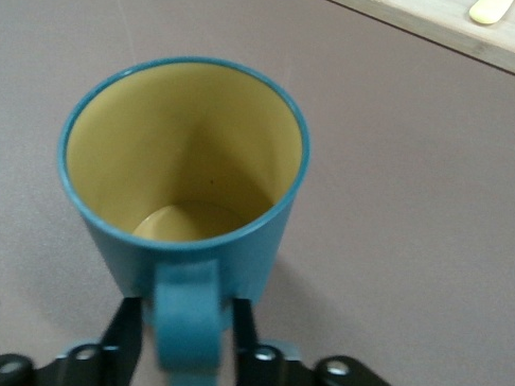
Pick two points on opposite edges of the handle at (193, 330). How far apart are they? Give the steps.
Real size ≈ 1.8 cm
Edge pixels: (155, 334), (223, 328)
Size in the image = √((223 − 155)² + (334 − 328)²) = 68 px
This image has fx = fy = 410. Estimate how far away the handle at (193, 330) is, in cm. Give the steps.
Depth = focal length × real size / size in the image = 410 × 1.8 / 68 = 10.9 cm
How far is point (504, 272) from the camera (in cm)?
20.8
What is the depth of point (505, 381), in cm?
17.7
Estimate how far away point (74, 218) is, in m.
0.226
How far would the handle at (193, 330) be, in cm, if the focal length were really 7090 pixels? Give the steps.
Depth = focal length × real size / size in the image = 7090 × 1.8 / 68 = 187.7 cm
